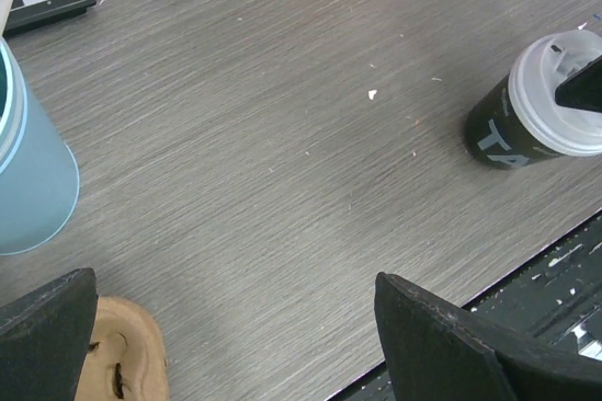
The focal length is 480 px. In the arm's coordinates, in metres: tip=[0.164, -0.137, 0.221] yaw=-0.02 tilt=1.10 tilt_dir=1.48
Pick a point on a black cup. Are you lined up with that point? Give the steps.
Black cup: pixel (502, 144)
Going straight down, the gripper lands at: (196, 309)
Error right in the picture: about 0.229 m
Error up in the picture: about 0.125 m
Picture right, in the arm's axes = (cos(yaw), sin(yaw)) = (cos(-0.02), sin(-0.02)) = (1.000, -0.020)
Picture up, in the arm's axes = (-sin(yaw), cos(yaw)) = (0.020, 1.000)
Move = error right * picture right + error up * picture up = 0.229 * (1.000, -0.020) + 0.125 * (0.020, 1.000) = (0.232, 0.120) m
Goal = tip + move = (0.164, -0.137) + (0.232, 0.120) = (0.396, -0.017) m
Distance to move = sqrt(0.232^2 + 0.120^2) = 0.261 m
Lined up (within 0.02 m)? 0.261 >= 0.02, so no
